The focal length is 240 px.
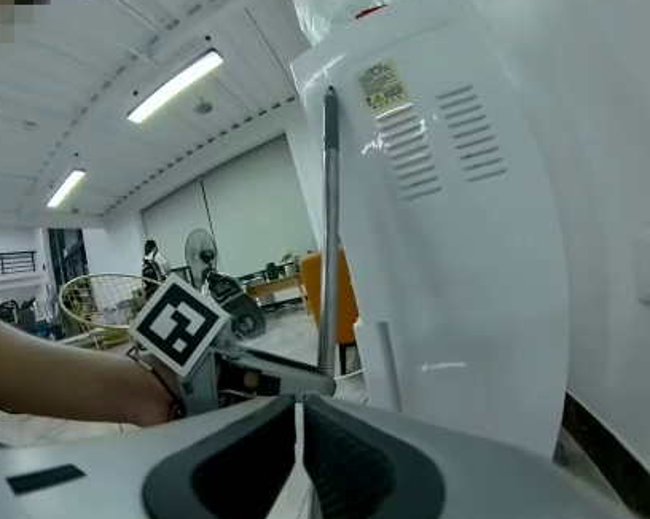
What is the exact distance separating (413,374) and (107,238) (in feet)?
20.589

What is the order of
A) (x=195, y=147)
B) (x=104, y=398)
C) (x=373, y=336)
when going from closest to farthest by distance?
1. (x=104, y=398)
2. (x=373, y=336)
3. (x=195, y=147)

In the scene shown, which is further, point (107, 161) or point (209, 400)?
point (107, 161)

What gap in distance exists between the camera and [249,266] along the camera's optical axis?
366.2cm

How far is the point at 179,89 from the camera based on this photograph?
6.076 ft

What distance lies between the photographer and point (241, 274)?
145.59 inches

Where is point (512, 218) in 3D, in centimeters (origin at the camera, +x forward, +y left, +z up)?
(25.2, -22.2, 5.0)

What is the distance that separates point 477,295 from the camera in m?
0.277

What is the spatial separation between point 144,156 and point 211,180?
116.0 centimetres

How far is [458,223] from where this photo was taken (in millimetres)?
280

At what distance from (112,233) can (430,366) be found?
611.4 cm

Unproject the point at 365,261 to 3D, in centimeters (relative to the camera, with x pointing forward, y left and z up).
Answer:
(33.4, -5.6, -0.3)

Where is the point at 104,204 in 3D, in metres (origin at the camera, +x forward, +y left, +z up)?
(3.733, 4.451, 1.222)

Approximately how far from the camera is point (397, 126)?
295 millimetres

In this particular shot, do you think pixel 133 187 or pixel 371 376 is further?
pixel 133 187

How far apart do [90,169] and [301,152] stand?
3275 millimetres

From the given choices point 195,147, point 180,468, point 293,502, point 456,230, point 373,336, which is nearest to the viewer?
point 180,468

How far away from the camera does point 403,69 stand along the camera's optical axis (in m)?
0.278

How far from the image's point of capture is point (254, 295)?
2606 mm

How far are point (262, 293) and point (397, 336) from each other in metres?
2.426

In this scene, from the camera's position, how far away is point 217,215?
3739 millimetres

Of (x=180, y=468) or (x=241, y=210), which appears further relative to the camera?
(x=241, y=210)

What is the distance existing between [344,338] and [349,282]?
236mm
